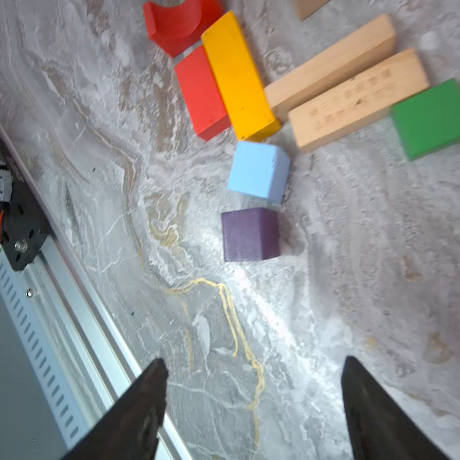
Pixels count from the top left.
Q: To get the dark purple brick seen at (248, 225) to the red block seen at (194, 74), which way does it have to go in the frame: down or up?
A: up
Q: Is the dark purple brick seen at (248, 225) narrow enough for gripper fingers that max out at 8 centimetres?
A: yes
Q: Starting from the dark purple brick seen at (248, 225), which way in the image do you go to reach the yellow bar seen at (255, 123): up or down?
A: up
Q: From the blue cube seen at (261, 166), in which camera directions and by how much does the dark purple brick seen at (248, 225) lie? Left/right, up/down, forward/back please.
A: left by 0.8 centimetres / down by 3.4 centimetres / forward by 0.1 centimetres
